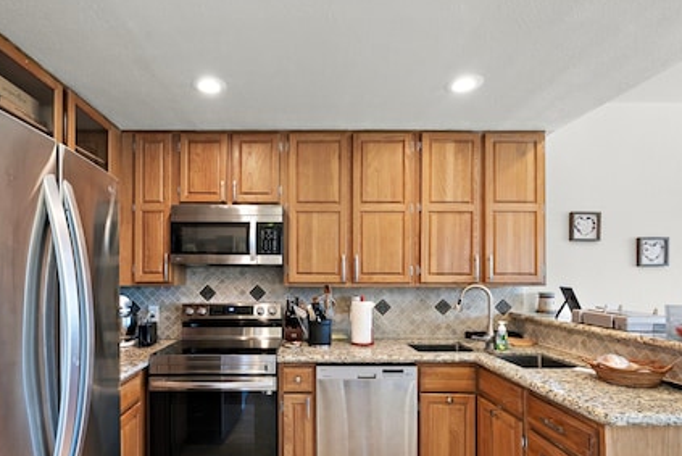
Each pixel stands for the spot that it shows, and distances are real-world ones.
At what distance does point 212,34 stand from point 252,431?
6.93 ft

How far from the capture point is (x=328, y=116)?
2.85 meters

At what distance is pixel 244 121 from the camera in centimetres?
289

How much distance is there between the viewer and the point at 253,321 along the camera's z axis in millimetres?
3128

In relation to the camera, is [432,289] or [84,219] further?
[432,289]

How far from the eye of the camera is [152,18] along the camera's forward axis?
173cm

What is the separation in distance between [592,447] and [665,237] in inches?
108

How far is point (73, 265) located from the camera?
3.24ft

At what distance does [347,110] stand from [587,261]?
2353 mm

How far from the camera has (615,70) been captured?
2.33 metres

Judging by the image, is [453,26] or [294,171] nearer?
[453,26]

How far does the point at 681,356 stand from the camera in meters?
1.99

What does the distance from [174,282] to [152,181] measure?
0.73m

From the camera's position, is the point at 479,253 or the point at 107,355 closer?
the point at 107,355

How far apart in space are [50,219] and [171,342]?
7.45 ft

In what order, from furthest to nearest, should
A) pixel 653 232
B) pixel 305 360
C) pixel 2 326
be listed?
pixel 653 232 > pixel 305 360 > pixel 2 326

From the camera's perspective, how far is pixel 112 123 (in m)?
2.84

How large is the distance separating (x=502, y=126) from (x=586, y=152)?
1.09 metres

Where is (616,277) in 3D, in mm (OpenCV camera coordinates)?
(2207, 427, 3608)

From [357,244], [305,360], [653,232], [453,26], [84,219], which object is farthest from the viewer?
[653,232]

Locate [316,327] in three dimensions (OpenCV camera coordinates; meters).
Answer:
(-0.17, 0.70, 2.91)

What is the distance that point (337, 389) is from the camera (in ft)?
8.34

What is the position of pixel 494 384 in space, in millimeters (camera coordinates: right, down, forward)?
(866, 902, 2435)
